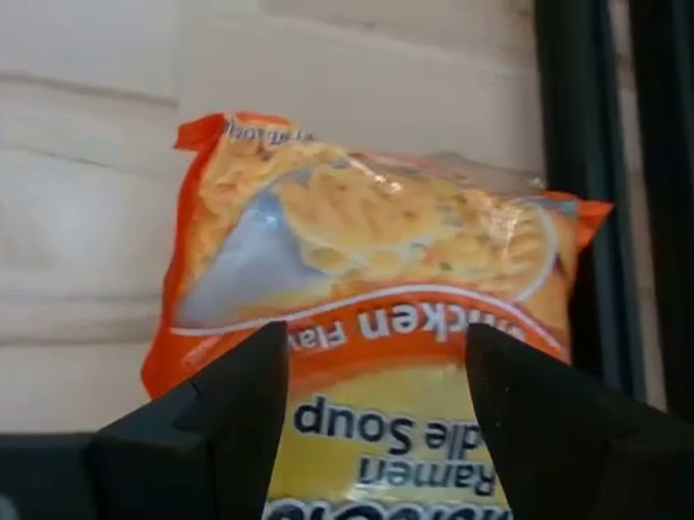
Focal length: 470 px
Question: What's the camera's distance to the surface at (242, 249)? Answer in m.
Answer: ~0.110 meters.

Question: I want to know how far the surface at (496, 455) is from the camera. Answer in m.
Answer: ~0.089 meters.

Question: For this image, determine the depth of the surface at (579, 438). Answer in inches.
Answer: ~2.5 inches.

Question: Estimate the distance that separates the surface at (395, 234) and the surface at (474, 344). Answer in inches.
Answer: ~1.4 inches.

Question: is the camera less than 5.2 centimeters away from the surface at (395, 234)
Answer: No.

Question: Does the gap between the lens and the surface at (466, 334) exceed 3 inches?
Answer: Yes.

